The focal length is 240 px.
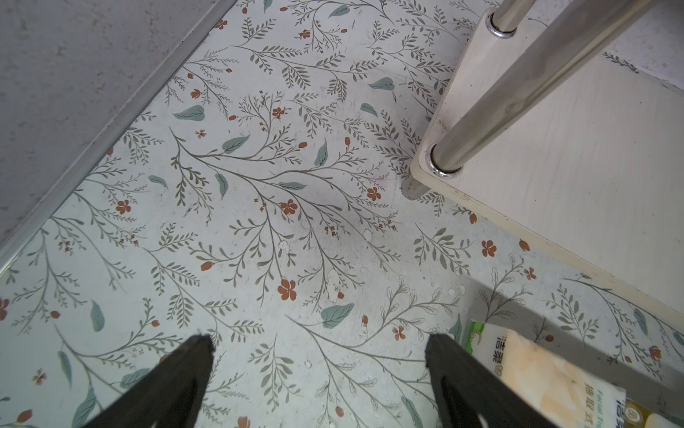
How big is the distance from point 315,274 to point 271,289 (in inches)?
1.67

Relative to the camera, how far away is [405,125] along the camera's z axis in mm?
275

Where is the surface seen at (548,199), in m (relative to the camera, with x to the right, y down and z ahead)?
(0.176, -0.009, 0.188)

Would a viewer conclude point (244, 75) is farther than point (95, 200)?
Yes

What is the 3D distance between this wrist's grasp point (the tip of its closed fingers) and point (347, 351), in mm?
134

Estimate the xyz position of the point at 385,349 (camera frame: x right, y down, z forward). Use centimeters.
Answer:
(5.4, 11.5, 21.3)

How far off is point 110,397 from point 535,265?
1.307 ft

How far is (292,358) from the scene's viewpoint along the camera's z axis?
0.207 meters

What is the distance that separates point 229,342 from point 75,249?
16.5cm

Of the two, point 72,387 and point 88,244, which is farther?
point 88,244

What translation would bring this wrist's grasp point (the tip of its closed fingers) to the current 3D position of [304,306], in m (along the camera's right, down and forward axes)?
(-0.019, 0.031, 0.123)

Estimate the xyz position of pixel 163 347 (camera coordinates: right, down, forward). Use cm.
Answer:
(-13.7, 10.8, 20.4)

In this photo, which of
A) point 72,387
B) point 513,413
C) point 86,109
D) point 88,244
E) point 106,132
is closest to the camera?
point 513,413

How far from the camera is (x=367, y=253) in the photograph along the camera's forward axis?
234 millimetres

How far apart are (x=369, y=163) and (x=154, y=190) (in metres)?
0.220

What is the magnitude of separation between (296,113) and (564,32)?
21.9 cm

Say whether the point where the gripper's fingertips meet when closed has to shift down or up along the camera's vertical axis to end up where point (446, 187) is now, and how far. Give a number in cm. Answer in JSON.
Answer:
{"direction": "up", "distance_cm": 6.8}

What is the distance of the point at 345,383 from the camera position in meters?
0.205

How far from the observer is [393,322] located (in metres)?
0.219

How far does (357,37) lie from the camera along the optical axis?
30.4 cm

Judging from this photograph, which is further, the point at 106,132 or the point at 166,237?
the point at 106,132

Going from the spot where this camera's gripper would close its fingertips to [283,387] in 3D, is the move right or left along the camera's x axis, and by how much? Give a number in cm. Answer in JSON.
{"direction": "left", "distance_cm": 3.5}

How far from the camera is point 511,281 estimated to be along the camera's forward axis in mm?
235

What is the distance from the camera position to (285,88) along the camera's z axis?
0.278 metres

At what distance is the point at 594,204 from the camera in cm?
18.9

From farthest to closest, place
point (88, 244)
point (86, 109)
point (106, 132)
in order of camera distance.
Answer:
point (106, 132), point (86, 109), point (88, 244)

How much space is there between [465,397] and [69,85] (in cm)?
40.4
